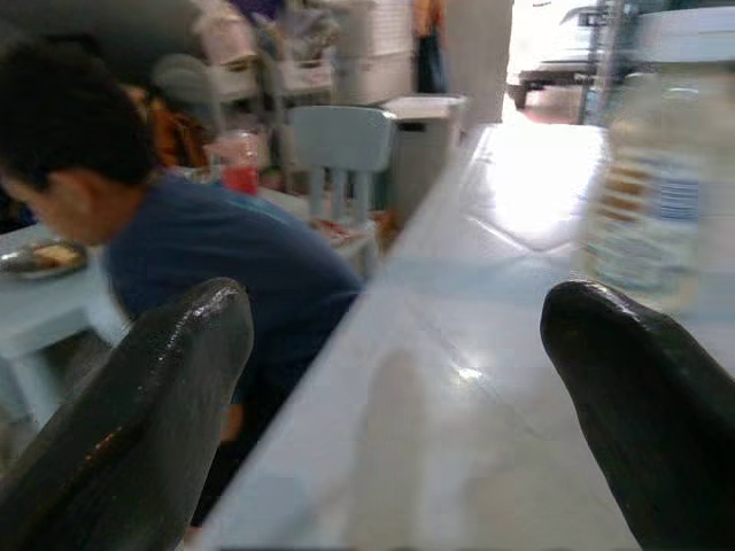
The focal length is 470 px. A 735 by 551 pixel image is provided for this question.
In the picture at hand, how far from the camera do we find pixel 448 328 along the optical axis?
245 mm

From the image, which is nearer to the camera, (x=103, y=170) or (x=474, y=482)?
(x=474, y=482)

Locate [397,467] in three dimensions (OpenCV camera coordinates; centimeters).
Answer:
(0.9, 6.9, 16.7)

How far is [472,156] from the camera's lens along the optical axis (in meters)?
0.565

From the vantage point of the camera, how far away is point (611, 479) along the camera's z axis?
0.261 feet

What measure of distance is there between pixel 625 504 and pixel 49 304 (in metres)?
0.953

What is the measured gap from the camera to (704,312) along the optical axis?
24.6 centimetres

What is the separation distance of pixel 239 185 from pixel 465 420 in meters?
1.008

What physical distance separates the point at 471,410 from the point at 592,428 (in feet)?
0.360

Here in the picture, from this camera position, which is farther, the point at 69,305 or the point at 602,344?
the point at 69,305

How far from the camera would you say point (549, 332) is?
0.100 meters

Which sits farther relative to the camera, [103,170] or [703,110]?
[103,170]

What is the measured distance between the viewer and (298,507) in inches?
6.11

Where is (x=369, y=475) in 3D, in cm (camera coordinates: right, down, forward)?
(-0.1, 7.1, 16.5)

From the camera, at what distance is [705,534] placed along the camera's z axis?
60 mm

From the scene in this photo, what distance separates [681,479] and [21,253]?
1.143 metres

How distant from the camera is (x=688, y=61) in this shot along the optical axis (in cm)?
20.1

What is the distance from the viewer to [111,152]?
22.65 inches

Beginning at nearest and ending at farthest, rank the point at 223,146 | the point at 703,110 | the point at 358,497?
the point at 358,497, the point at 703,110, the point at 223,146

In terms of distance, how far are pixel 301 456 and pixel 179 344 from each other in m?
0.120

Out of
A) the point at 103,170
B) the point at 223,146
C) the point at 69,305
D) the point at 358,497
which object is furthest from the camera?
the point at 223,146

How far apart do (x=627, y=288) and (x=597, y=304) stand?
0.613 ft

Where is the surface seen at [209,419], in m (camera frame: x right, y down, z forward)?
(-0.028, 0.025, 0.080)
